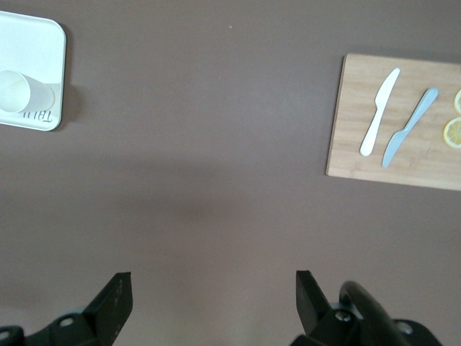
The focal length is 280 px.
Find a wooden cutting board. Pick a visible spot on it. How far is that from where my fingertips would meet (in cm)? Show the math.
Where the fingertips would meet: at (213, 275), depth: about 16.4 cm
Wooden cutting board: at (423, 161), depth: about 56.0 cm
Ahead = object depth - fingertip depth = 56.0 - 16.4 = 39.6 cm
Right of the fingertips: about 39.8 cm
Down from the fingertips: about -8.5 cm
Straight-line distance = sqrt(ahead^2 + right^2 + down^2) = sqrt(39.6^2 + 39.8^2 + (-8.5)^2) = 56.8 cm
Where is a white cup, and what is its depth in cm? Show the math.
Position in the image: (23, 94)
Opposite edges: (27, 76), (27, 111)
Apparent span = 111 - 76 = 35 px
Physical span: about 6.5 cm
Depth = focal length * physical span / apparent span = 280 * 6.5 / 35 = 52.0 cm
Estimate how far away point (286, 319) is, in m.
0.632
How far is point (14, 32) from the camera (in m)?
0.561
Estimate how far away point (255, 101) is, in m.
0.565
